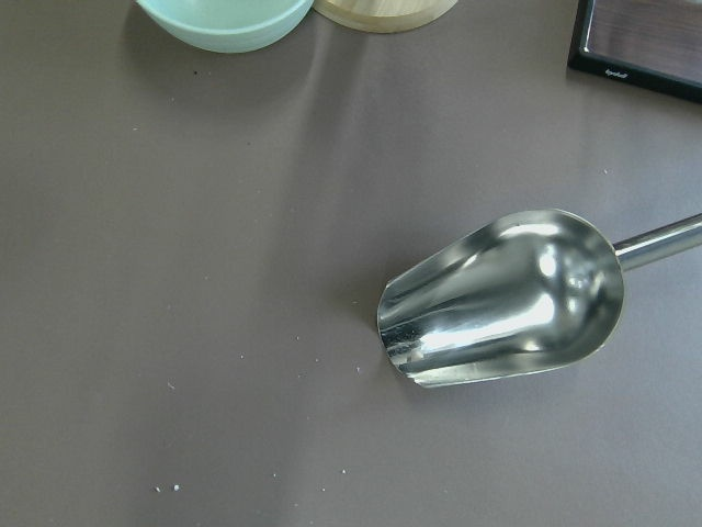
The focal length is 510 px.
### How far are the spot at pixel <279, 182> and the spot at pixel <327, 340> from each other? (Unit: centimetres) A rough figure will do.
approx. 11 cm

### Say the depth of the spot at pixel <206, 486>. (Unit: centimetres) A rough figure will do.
approx. 31 cm

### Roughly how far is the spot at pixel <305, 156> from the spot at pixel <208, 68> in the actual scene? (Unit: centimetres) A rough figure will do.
approx. 9 cm

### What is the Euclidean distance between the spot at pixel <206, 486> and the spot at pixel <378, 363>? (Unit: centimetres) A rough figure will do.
approx. 13 cm

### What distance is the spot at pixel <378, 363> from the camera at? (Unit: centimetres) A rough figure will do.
approx. 33 cm

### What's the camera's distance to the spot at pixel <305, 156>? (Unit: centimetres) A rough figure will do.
approx. 35 cm

